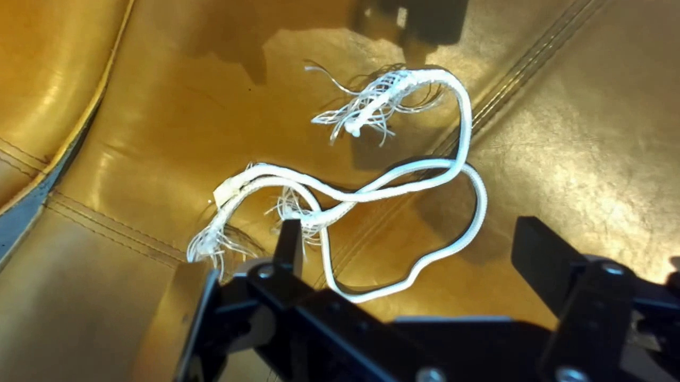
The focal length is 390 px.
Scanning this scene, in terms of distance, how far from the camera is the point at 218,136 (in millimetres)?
265

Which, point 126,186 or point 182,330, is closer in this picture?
point 182,330

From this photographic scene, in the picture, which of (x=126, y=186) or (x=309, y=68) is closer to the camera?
(x=309, y=68)

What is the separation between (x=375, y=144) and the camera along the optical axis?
0.847ft

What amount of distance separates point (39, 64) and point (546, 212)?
13.65 inches

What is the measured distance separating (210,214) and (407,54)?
179 millimetres

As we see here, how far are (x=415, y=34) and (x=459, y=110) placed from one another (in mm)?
54

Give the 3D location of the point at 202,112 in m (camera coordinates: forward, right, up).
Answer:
(0.257, -0.090, 0.052)

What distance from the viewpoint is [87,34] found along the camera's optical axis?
23.7 cm

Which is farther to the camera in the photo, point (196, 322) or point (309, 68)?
point (309, 68)

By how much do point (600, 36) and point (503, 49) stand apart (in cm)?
5.0

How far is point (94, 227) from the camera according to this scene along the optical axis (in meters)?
0.270

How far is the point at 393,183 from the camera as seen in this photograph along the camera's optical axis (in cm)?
27.1

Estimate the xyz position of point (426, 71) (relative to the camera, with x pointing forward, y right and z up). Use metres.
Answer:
(0.232, 0.051, 0.072)

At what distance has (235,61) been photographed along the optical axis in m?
0.239

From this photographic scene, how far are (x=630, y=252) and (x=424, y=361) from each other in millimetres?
278

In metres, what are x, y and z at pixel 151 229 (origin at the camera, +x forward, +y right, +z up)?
(0.285, -0.138, -0.028)

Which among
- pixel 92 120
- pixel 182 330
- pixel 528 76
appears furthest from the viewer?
pixel 92 120

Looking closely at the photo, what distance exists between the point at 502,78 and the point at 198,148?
201mm

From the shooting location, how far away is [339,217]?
0.288 m

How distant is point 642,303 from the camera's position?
0.102 m

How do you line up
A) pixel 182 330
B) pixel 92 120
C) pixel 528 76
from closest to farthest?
pixel 182 330
pixel 528 76
pixel 92 120

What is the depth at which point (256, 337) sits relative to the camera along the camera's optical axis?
109 mm
